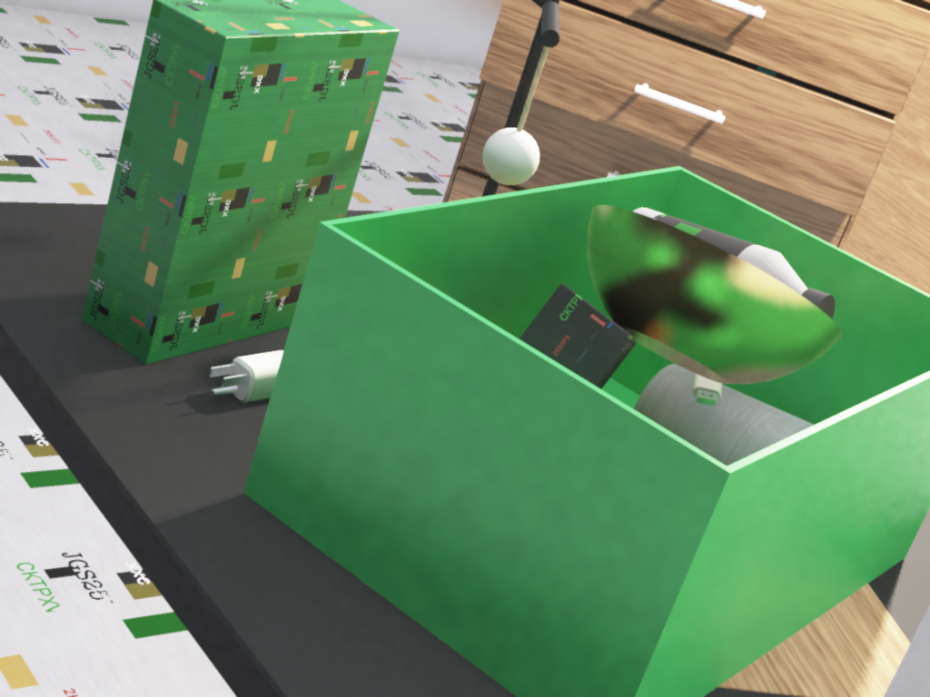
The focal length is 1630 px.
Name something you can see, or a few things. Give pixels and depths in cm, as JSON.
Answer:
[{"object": "charger", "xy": [249, 377], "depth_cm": 100.3}, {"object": "USB stick", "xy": [707, 390], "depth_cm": 103.1}]

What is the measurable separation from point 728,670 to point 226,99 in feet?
1.43

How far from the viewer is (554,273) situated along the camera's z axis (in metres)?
1.07

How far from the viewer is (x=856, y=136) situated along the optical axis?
2.32 meters

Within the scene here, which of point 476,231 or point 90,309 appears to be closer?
point 476,231

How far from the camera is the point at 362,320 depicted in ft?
2.77

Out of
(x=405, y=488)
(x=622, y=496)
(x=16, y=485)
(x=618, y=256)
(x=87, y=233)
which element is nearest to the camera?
(x=622, y=496)

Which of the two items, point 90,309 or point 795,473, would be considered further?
point 90,309

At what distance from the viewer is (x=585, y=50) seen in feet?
7.76

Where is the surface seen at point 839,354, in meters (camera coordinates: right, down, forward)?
(0.252, 0.004, 1.095)

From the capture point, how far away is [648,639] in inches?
30.29

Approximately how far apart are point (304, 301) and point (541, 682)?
0.23 m

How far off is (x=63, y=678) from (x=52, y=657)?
0.113 feet

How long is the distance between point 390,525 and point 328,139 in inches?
12.23

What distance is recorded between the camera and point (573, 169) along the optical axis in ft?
8.22

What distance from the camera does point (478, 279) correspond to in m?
1.00

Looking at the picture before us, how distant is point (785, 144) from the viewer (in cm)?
234.5

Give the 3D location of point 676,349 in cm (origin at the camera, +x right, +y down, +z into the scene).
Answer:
(12.4, 0.1, 95.3)
